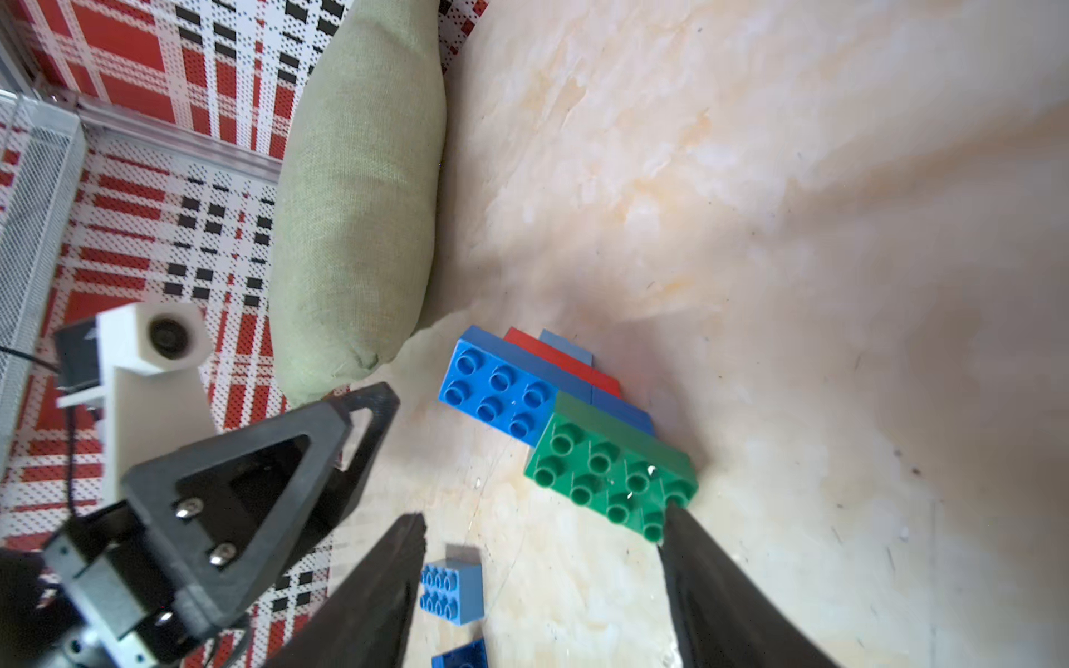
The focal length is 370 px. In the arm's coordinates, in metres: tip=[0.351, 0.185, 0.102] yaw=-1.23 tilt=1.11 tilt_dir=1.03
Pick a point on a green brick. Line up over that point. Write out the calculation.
Green brick: pixel (613, 474)
Spot straight below the gripper: (726, 511)
Gap right in the picture ≈ -0.025 m
Gap up in the picture ≈ 0.013 m
Picture right, in the arm's axes = (cos(yaw), sin(yaw)) = (cos(-1.23), sin(-1.23)) = (0.334, -0.942)
Picture up, in the arm's axes = (-sin(yaw), cos(yaw)) = (0.942, 0.334)
Move = gap right × picture right + gap up × picture up = -0.025 × (0.334, -0.942) + 0.013 × (0.942, 0.334) = (0.004, 0.028) m
Target = tip + move = (0.351, 0.185) + (0.004, 0.028) = (0.355, 0.213) m
Distance to move = √(0.004² + 0.028²) = 0.028 m
Lined up before the move (within 0.02 m)? 0.028 ≥ 0.02, so no
